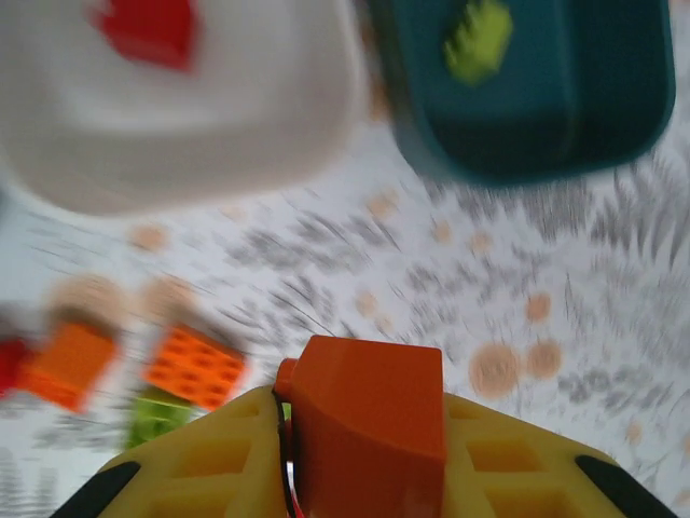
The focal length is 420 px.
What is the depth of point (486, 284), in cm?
29.0
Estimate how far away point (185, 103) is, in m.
0.238
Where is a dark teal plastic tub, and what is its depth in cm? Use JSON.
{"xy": [578, 101], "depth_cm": 28.6}
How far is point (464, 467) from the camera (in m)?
0.061
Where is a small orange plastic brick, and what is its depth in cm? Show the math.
Pixel: (195, 367)
Opposite edges: (160, 350), (233, 388)
Apparent size = √((233 - 160)² + (388 - 350)²) = 82 px
Physical size ≈ 4.4 cm
Depth = focal length × physical size / apparent size = 420 × 4.4 / 82 = 22.5 cm
